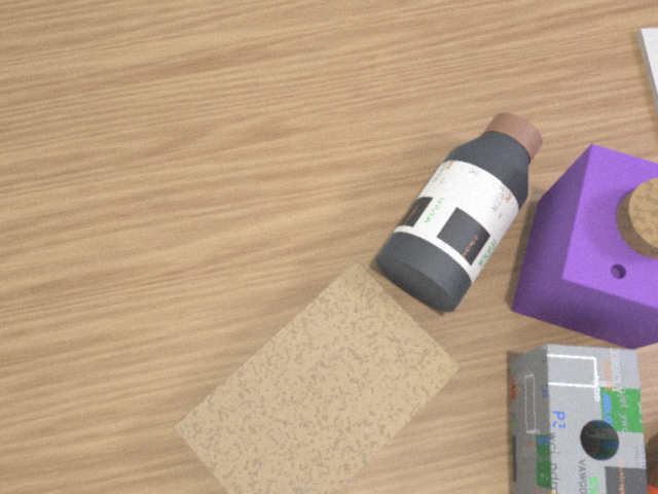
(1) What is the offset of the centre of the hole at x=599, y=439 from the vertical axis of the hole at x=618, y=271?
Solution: 7.0 cm.
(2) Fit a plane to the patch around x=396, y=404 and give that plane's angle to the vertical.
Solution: 90°.
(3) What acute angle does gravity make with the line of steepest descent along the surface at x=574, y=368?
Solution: 90°.
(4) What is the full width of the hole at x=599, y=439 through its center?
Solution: 1.7 cm.
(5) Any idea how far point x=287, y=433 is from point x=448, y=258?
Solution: 11.2 cm.
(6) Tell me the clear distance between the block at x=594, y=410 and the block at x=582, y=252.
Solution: 1.4 cm.
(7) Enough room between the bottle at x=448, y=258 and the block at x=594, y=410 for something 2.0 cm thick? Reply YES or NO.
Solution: YES.
